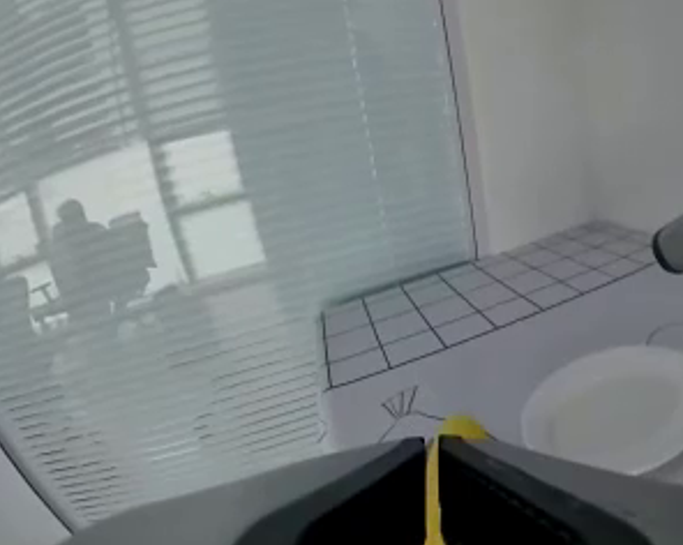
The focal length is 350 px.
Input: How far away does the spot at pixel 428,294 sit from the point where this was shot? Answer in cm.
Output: 52.2
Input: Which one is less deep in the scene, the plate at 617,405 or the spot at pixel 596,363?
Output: plate at 617,405
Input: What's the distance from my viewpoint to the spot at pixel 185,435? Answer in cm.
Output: 65.2
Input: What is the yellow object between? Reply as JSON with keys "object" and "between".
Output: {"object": "yellow object", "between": "the black gripper fingers"}
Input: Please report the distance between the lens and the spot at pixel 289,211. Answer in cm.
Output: 56.7
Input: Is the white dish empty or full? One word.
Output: Empty
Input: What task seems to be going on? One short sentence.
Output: The gripper seems to be picking up a yellow object, perhaps to put it in the white dish.
